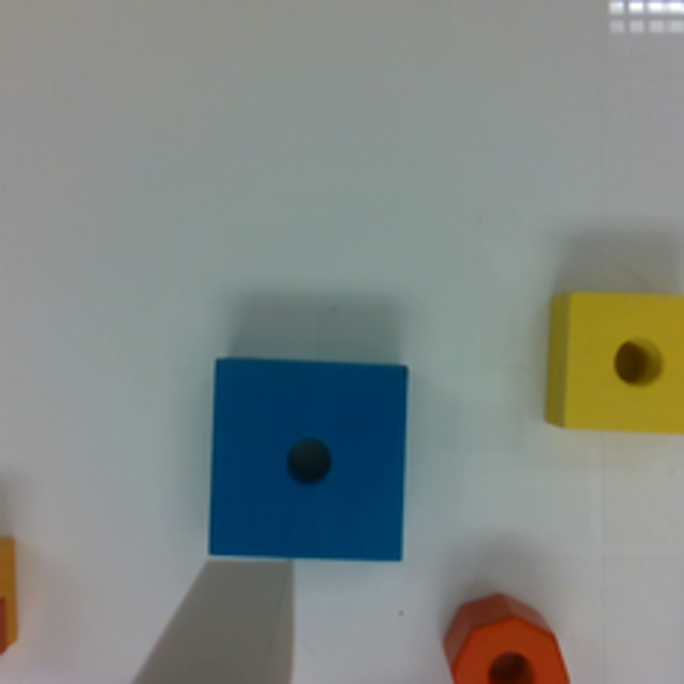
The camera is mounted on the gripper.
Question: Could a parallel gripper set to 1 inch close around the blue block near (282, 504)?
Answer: no

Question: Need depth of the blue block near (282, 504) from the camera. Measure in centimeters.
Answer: The blue block near (282, 504) has a depth from the camera of 31.9 centimeters.

